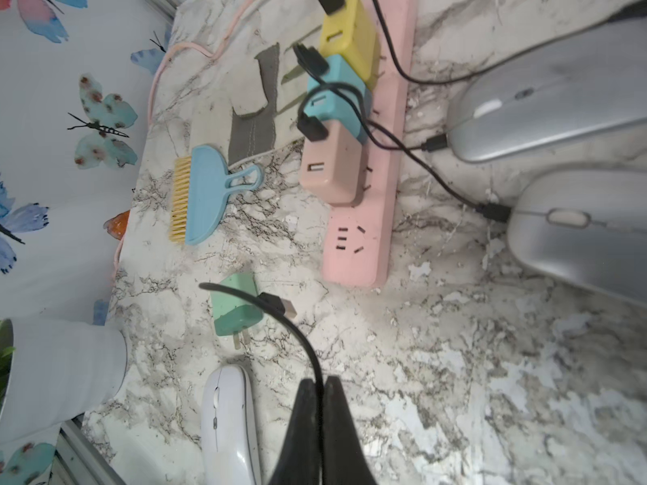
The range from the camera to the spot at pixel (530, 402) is 0.15 m.
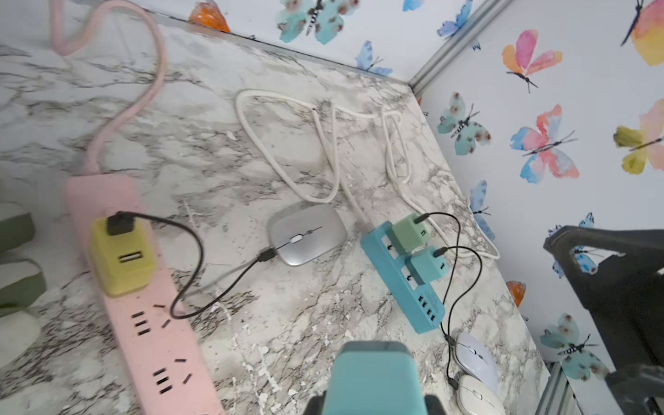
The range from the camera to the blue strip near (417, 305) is 0.41 m.
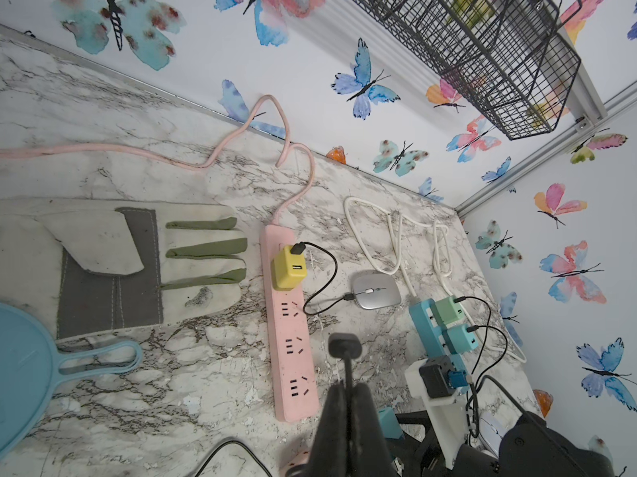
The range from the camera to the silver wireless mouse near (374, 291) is 0.45 m.
